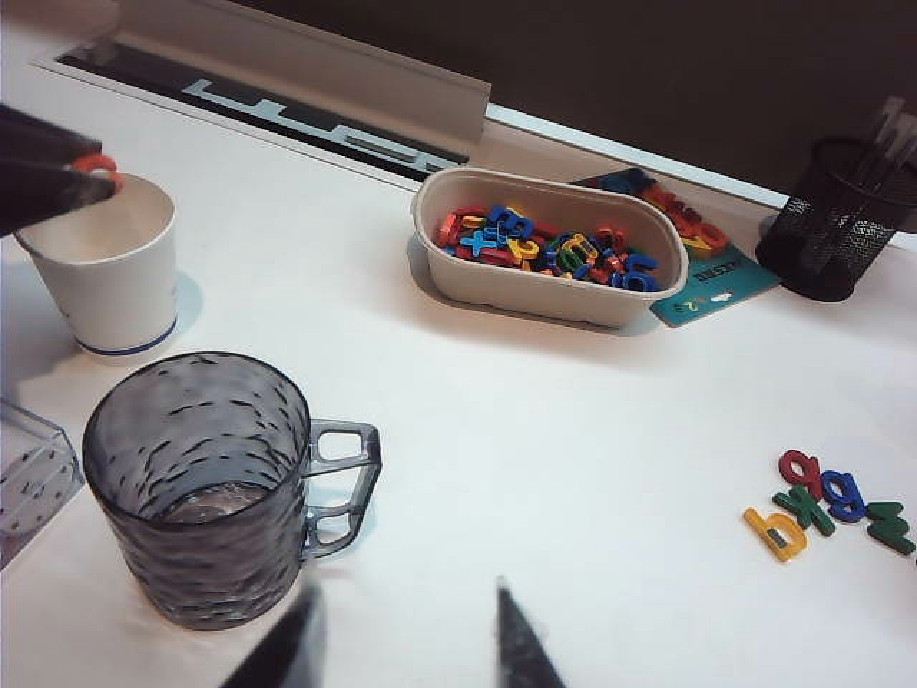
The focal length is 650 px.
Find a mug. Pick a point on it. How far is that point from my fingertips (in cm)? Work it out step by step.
Where the fingertips would meet: pixel (405, 595), depth ≈ 9.6 cm
Mug: pixel (201, 480), depth ≈ 31.0 cm
Ahead = object depth − fingertip depth = 31.0 − 9.6 = 21.4 cm
Right of the fingertips ≈ -11.7 cm
Down from the fingertips ≈ 2.9 cm
Total distance = √(ahead² + right² + down²) = √(21.4² + (-11.7)² + 2.9²) = 24.6 cm
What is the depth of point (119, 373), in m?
0.361
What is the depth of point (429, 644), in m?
0.291
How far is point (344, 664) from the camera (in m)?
0.280
